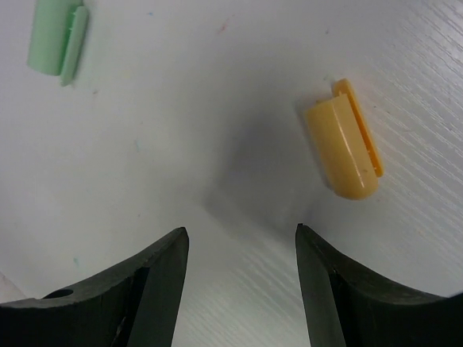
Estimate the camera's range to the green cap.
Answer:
Around 144 mm
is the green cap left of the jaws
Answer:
Yes
